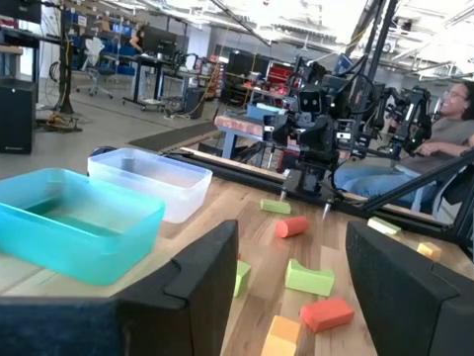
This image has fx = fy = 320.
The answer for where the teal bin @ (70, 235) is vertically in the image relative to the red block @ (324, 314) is up.
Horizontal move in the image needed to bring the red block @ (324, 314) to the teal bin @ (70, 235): left.
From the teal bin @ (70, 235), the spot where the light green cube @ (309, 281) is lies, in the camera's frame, 259 mm right, 76 mm down and 95 mm forward.
